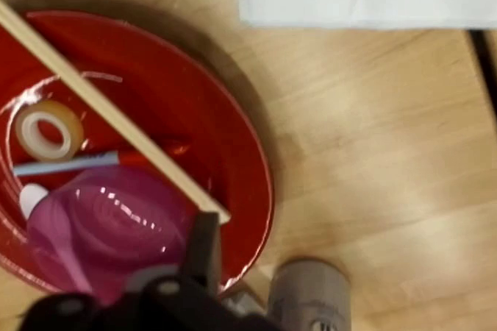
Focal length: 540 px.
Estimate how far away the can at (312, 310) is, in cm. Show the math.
Real size ≈ 6.2 cm
Edge pixels: (267, 310), (351, 310)
Apparent size = 351 - 267 = 84 px
Distance from the camera = focal length * real size / apparent size = 540 * 6.2 / 84 = 39.9 cm
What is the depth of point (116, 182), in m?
0.40
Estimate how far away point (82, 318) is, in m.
0.10
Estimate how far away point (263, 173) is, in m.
0.36
